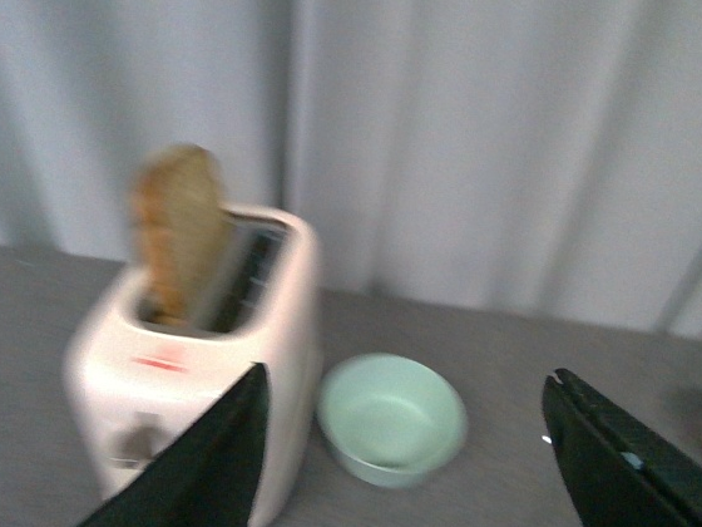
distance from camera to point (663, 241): 53.2 cm
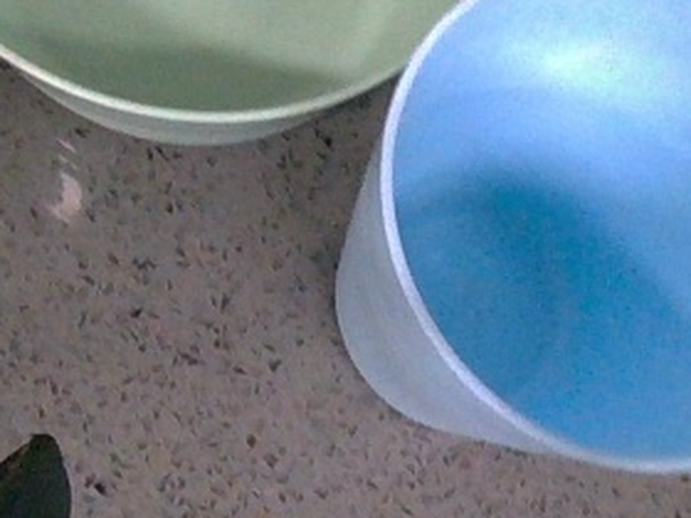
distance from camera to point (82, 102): 16.6 cm
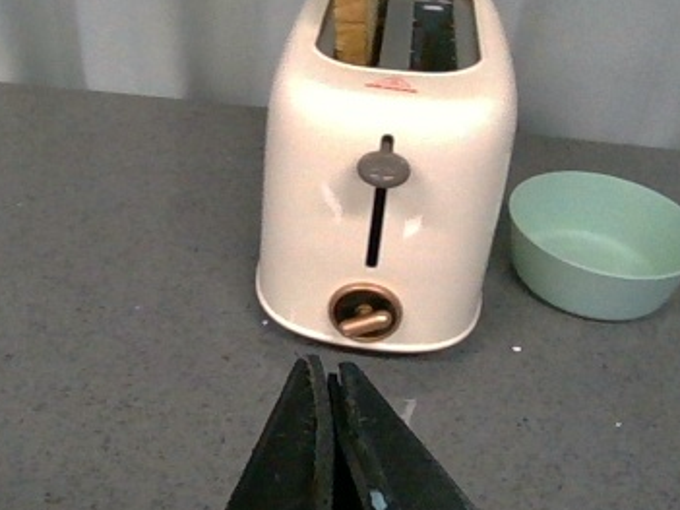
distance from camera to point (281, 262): 42.4 cm
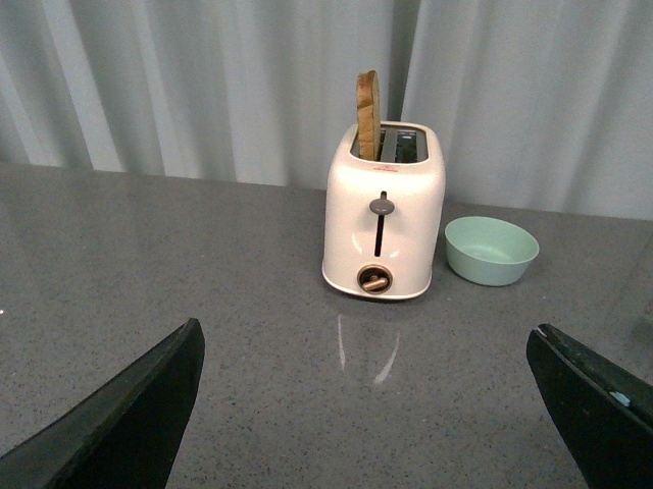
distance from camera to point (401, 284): 45.6 cm
